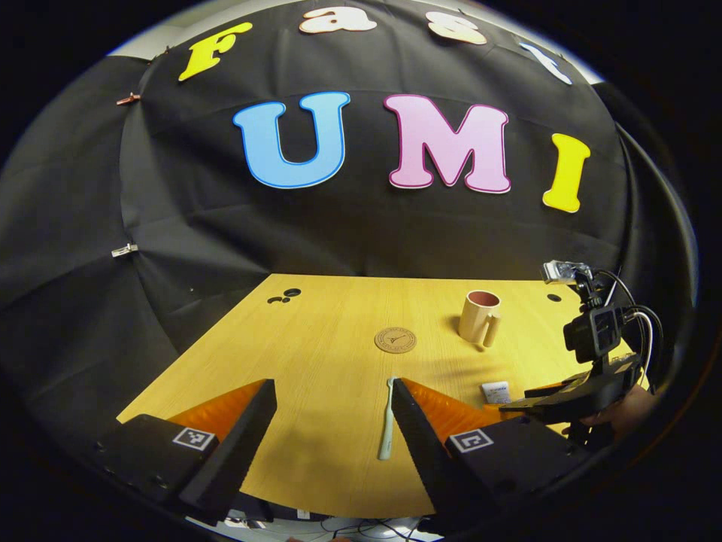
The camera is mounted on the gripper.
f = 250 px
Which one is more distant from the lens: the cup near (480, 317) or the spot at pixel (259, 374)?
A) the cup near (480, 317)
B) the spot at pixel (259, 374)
A) the cup near (480, 317)
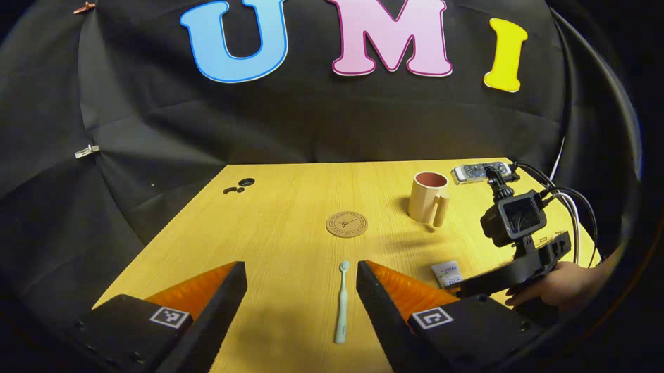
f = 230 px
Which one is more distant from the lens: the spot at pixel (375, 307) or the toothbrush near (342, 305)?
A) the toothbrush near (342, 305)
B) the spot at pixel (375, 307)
A) the toothbrush near (342, 305)
